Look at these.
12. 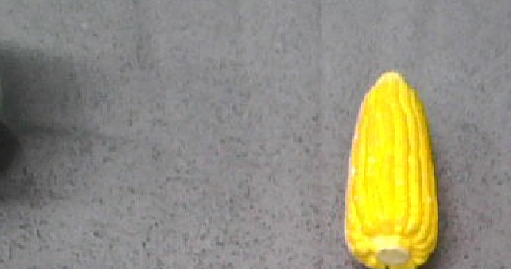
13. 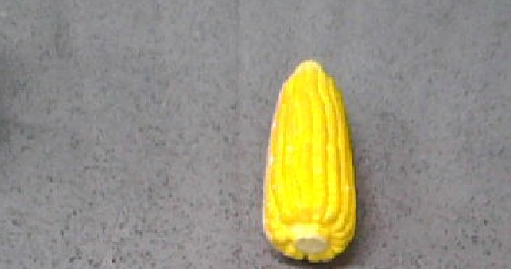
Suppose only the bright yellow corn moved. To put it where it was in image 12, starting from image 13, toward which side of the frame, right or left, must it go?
right
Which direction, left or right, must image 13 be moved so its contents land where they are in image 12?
right
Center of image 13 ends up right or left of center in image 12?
right
